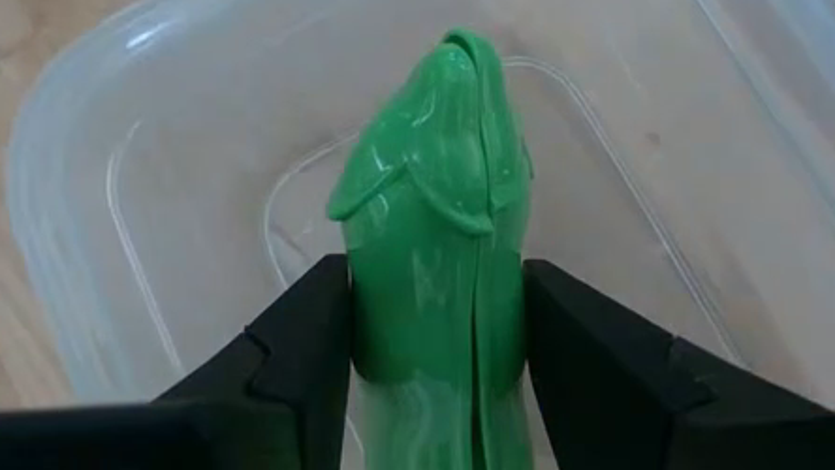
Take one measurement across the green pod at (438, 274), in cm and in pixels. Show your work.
True span ~ 2.7 cm
Edge pixels: (351, 275), (522, 274)
Span in pixels = sqrt((522 - 351)**2 + (275 - 274)**2) = 171 px
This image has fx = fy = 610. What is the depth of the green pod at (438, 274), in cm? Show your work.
Depth = focal length * true span / span in pixels = 610 * 2.7 / 171 = 9.6 cm
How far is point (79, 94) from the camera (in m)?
0.141
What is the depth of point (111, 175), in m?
0.138
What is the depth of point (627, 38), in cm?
13.4
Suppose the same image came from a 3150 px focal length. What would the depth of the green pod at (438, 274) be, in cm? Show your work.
Depth = focal length * true span / span in pixels = 3150 * 2.7 / 171 = 49.7 cm
